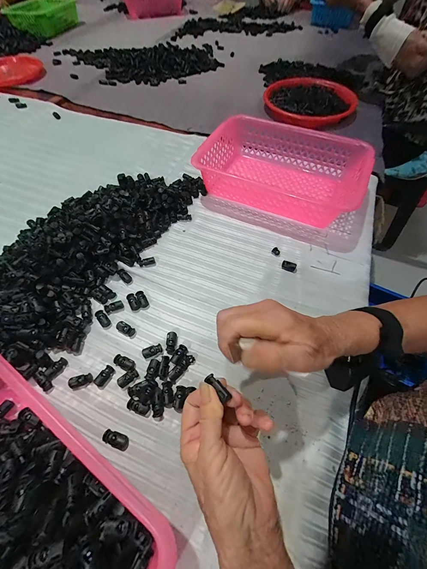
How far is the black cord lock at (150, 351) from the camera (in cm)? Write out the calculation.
Opposite edges: (142, 355), (162, 348)
Physical span ≈ 3.0 cm
Span in pixels = sqrt((162 - 142)^2 + (355 - 348)^2) = 21 px
Focal length ≈ 240 px
Distance from the camera = focal length * physical span / span in pixels = 240 * 3.0 / 21 = 34.3 cm
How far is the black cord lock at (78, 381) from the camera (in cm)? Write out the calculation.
Opposite edges: (67, 385), (93, 378)
Physical span ≈ 3.4 cm
Span in pixels = sqrt((93 - 67)^2 + (385 - 378)^2) = 27 px
Distance from the camera = focal length * physical span / span in pixels = 240 * 3.4 / 27 = 30.2 cm
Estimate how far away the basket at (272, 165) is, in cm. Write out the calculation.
Opposite edges: (198, 148), (366, 193)
Physical span ≈ 33.2 cm
Span in pixels = sqrt((366 - 198)^2 + (193 - 148)^2) = 174 px
Distance from the camera = focal length * physical span / span in pixels = 240 * 33.2 / 174 = 45.8 cm
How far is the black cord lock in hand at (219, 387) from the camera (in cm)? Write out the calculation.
Opposite edges: (207, 375), (229, 401)
Physical span ≈ 3.1 cm
Span in pixels = sqrt((229 - 207)^2 + (401 - 375)^2) = 34 px
Distance from the camera = focal length * physical span / span in pixels = 240 * 3.1 / 34 = 21.9 cm
